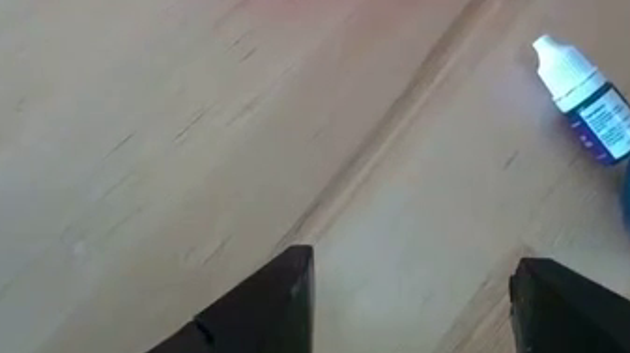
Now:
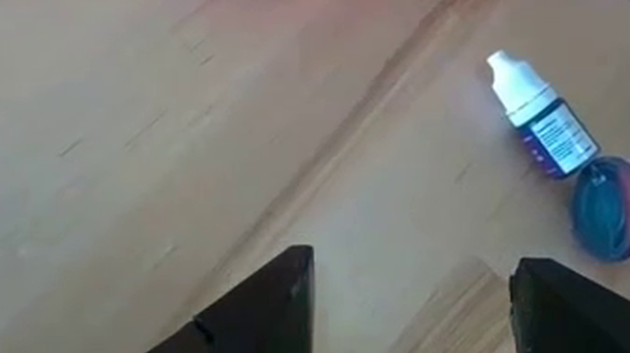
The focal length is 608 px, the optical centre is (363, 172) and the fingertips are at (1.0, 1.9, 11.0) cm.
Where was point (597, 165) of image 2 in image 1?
out of view
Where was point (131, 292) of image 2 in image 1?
[182, 287]
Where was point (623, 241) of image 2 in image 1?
out of view
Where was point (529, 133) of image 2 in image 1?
[578, 119]
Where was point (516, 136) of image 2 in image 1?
[564, 122]
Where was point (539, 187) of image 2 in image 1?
[588, 174]
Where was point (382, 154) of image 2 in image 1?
[427, 143]
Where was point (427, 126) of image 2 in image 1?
[471, 114]
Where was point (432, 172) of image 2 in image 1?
[479, 161]
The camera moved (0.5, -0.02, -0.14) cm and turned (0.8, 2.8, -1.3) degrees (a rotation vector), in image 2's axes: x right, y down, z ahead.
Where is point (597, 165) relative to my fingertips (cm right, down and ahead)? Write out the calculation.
Same point in image 1: out of view, so can't triangulate
Depth ≈ 19.5 cm
Right of the camera = (x − centre x) × depth / focal length = (597 − 363) × 19.5 / 608 = 7.5 cm
Down from the camera = (y − centre y) × depth / focal length = (165 − 172) × 19.5 / 608 = -0.2 cm
From the fingertips = (right, down, depth) − fingertips = (7.5, -0.2, 19.5) − (1.0, 1.9, 11.0) = (6.5, -2.1, 8.5) cm
If I closed now, would that point be between the fingertips? no
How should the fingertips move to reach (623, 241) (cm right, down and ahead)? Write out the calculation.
Same point in image 1: out of view, so can't triangulate
Depth ≈ 18.4 cm
Right of the camera = (x − centre x) × depth / focal length = (623 − 363) × 18.4 / 608 = 7.9 cm
Down from the camera = (y − centre y) × depth / focal length = (241 − 172) × 18.4 / 608 = 2.1 cm
From the fingertips = (right, down, depth) − fingertips = (7.9, 2.1, 18.4) − (1.0, 1.9, 11.0) = (6.9, 0.2, 7.4) cm
If I closed now, would that point be between the fingertips? no
